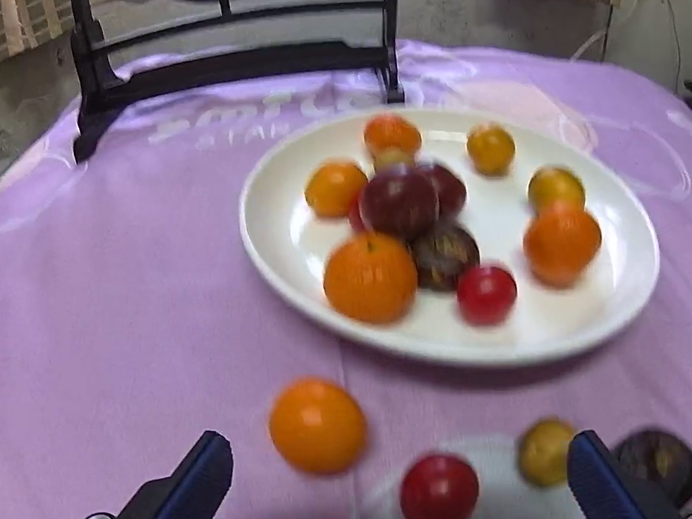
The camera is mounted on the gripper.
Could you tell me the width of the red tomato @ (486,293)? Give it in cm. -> That'd be about 2.9 cm.
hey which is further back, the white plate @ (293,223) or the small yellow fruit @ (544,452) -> Probably the white plate.
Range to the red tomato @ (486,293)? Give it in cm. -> About 19.6 cm from the camera.
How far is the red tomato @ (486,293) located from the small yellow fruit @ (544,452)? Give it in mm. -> approx 77 mm
